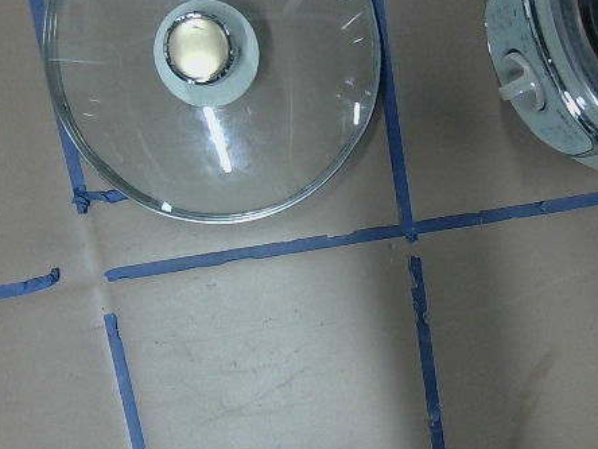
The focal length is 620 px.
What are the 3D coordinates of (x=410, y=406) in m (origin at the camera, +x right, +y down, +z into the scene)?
(0.089, 0.146, 0.489)

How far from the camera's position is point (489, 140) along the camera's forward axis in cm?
45.9

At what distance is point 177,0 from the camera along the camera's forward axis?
1.497 feet

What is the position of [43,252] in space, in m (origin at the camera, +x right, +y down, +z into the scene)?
(-0.192, 0.022, 0.484)

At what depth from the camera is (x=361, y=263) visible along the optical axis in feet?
1.560

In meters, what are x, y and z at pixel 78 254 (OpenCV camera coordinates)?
(-0.166, 0.023, 0.484)

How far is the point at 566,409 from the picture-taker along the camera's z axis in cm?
48.4

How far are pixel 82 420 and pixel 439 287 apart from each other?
30.1 centimetres

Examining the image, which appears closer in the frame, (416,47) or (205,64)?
(205,64)

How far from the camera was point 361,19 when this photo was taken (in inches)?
17.77

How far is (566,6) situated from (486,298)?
23.3 centimetres

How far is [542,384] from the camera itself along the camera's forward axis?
482mm

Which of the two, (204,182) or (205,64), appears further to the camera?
(204,182)

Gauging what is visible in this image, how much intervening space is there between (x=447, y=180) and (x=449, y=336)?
0.123 metres

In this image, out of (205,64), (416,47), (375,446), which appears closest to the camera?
(205,64)

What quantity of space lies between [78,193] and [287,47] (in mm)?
188

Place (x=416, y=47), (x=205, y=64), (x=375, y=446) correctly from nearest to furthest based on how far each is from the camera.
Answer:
(x=205, y=64)
(x=416, y=47)
(x=375, y=446)

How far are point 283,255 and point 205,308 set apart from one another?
7.3cm

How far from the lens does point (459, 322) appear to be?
478 millimetres

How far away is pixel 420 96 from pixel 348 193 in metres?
0.089

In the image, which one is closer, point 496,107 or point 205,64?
point 205,64

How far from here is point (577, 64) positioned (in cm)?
31.8

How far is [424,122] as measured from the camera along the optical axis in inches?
18.08
